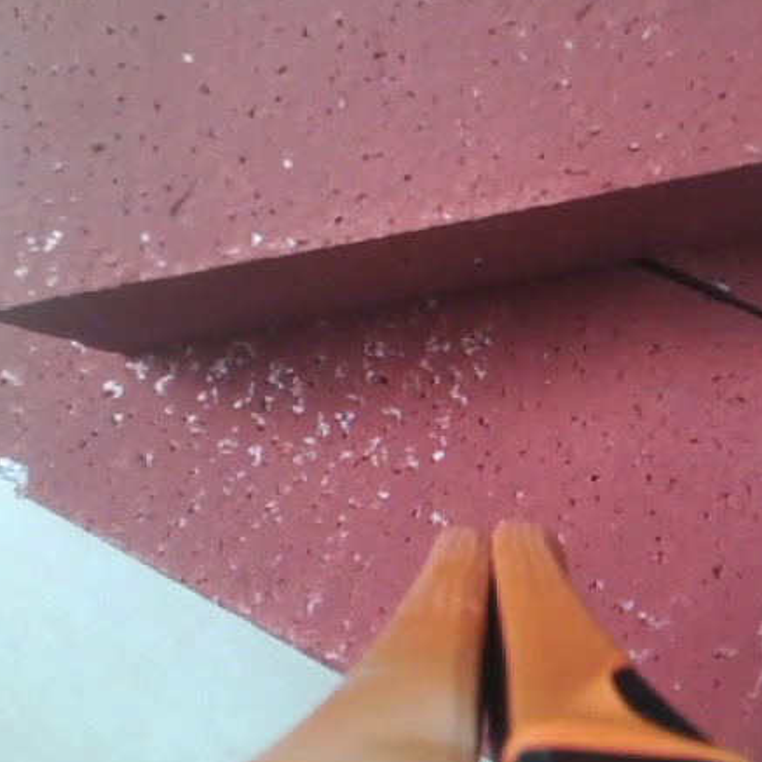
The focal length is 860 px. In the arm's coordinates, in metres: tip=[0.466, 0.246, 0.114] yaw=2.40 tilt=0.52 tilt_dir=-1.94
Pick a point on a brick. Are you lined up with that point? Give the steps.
Brick: pixel (213, 157)
Going straight down, the gripper lands at: (559, 541)
Offset right in the picture ≈ -0.065 m
Offset up in the picture ≈ 0.077 m
Picture right, in the arm's axes = (cos(yaw), sin(yaw)) = (cos(2.40), sin(2.40)) = (-0.737, 0.675)
Picture up, in the arm's axes = (-sin(yaw), cos(yaw)) = (-0.675, -0.737)
Move = offset right × picture right + offset up × picture up = -0.065 × (-0.737, 0.675) + 0.077 × (-0.675, -0.737) = (-0.004, -0.101) m
New position = tip + move = (0.466, 0.246) + (-0.004, -0.101) = (0.462, 0.145) m
Distance to move = √((-0.004)² + (-0.101)²) = 0.101 m
Lined up (within 0.02 m)? 0.101 ≥ 0.02, so no
